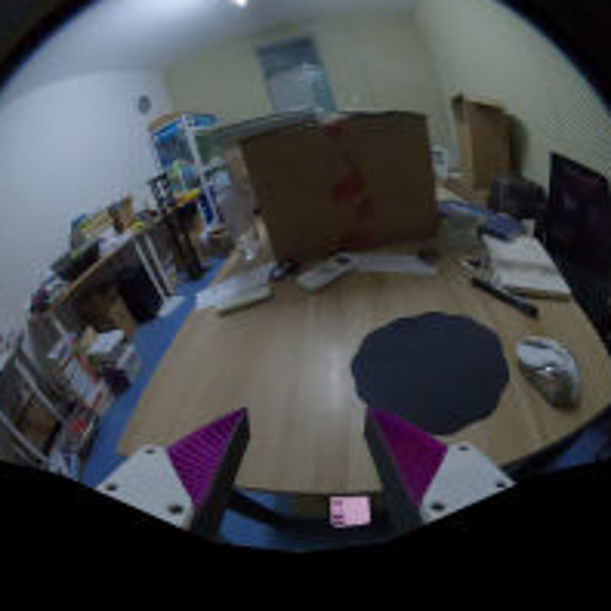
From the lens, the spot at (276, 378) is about 14 in away.
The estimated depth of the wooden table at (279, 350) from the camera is 16 in.
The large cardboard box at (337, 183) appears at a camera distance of 21 in.
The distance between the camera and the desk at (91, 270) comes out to 60 in.
